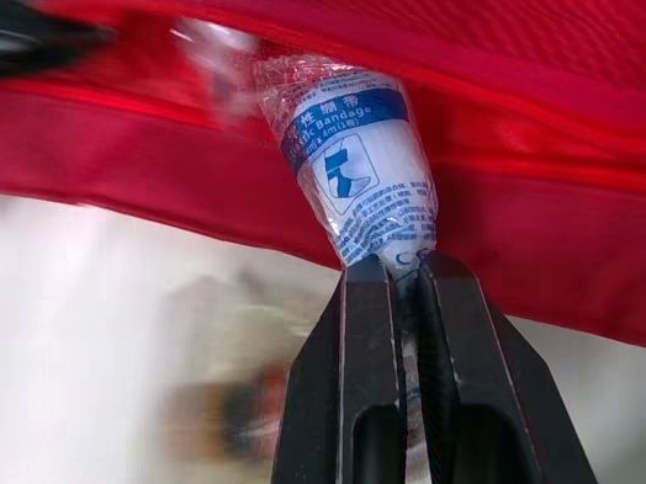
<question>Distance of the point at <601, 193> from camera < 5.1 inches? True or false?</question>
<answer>true</answer>
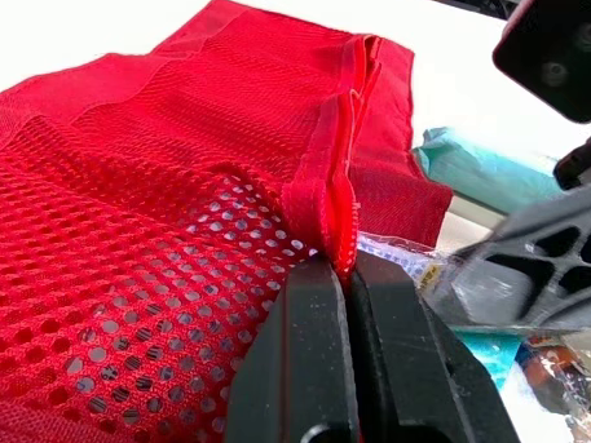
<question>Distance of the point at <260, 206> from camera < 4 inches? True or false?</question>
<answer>false</answer>
